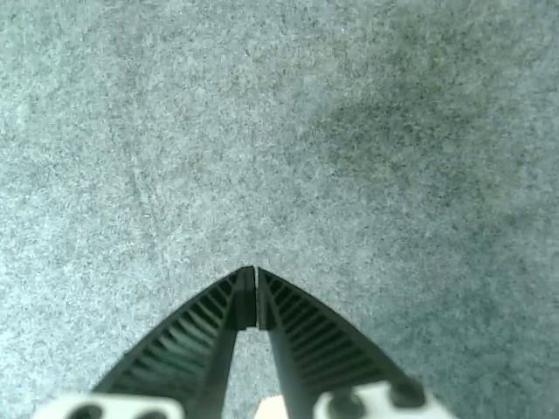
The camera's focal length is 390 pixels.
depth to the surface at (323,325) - 10.2 centimetres
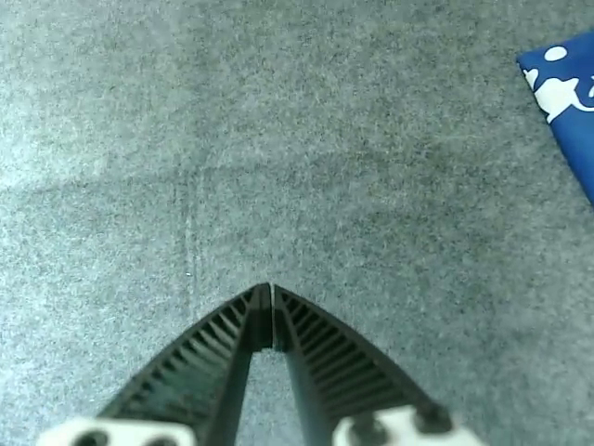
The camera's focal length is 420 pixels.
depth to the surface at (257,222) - 28.9 centimetres
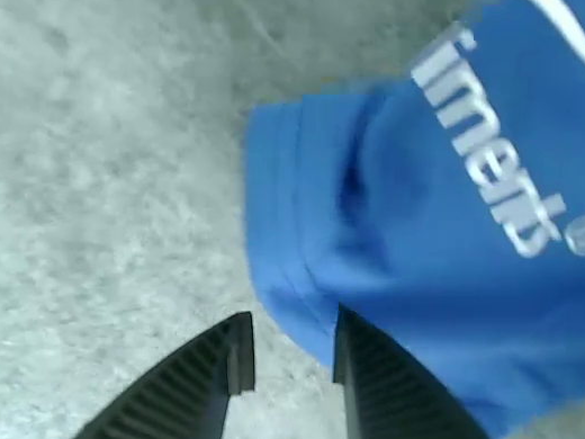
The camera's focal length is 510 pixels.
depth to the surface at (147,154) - 15.8 centimetres
